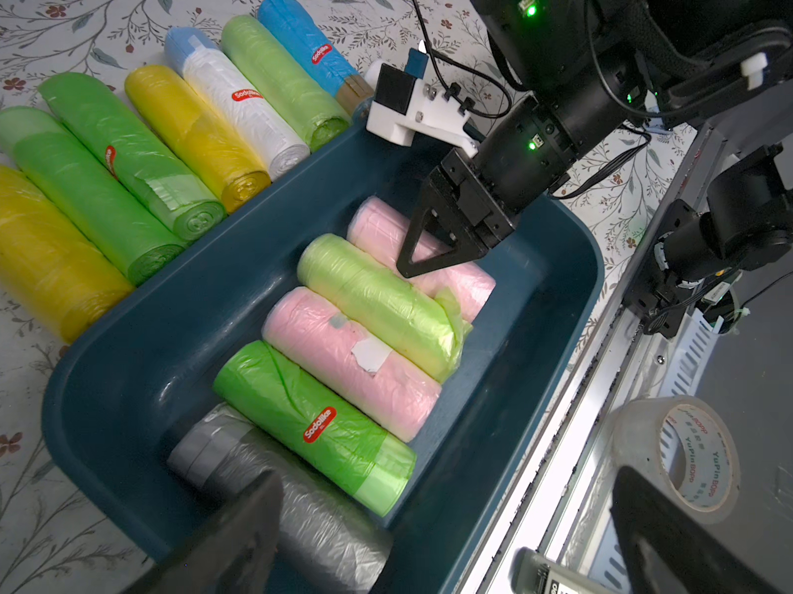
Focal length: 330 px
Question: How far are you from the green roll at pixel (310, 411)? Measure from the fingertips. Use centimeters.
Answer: Approximately 16.1 cm.

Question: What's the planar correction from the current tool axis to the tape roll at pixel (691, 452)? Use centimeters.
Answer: Right 24.7 cm; down 19.3 cm.

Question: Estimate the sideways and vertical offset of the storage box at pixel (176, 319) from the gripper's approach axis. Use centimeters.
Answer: Left 18.3 cm; down 2.8 cm.

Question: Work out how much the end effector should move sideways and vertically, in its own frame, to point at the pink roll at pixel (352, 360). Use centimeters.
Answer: Left 6.3 cm; down 5.2 cm.

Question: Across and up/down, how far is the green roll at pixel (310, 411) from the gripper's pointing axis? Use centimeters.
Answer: Left 9.1 cm; down 7.9 cm.

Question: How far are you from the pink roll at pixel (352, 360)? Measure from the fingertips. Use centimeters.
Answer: Approximately 14.7 cm.

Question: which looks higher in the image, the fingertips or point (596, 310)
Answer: Point (596, 310).

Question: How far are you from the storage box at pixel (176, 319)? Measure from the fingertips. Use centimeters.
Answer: Approximately 22.8 cm.

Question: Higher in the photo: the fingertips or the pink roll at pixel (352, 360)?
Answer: The pink roll at pixel (352, 360).

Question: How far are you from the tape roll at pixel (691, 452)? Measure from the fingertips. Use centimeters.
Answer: Approximately 35.5 cm.

